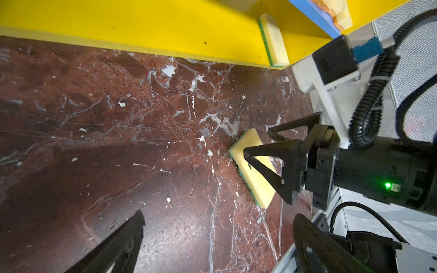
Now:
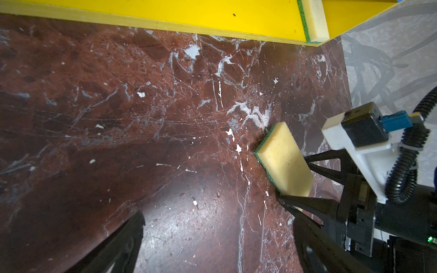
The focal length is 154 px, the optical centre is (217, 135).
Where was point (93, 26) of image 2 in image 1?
[82, 48]
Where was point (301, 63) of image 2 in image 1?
[266, 83]
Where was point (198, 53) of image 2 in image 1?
[174, 72]
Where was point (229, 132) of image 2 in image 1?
[201, 139]
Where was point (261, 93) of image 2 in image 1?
[230, 107]
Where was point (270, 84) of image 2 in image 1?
[239, 99]
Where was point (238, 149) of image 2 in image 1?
[210, 154]
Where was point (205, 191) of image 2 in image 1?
[178, 190]
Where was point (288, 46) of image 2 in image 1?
[255, 69]
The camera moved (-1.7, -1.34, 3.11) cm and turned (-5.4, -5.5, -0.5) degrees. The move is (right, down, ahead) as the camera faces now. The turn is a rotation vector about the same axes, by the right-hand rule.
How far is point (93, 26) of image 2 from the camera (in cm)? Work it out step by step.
In image 1: (82, 48)
Lens distortion: small, but non-square pixels can throw off triangulation
Depth ~ 12.6 cm
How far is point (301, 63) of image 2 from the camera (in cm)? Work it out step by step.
In image 1: (266, 83)
Lens distortion: small
Without the rotation = (266, 83) rotated by (5.4, 5.5, 0.5) degrees = (286, 64)
Parallax in x = 286 - 301 = -15 px
Pixels from centre = 286 - 217 = 69 px
Depth = (focal length * move right - pixels from centre * move ahead) / parallax = (154 * (-1.7) - 69 * 3.11) / (-15) = (-261.8 - 214.59) / (-15) = -476.39 / (-15) = 31.8 cm
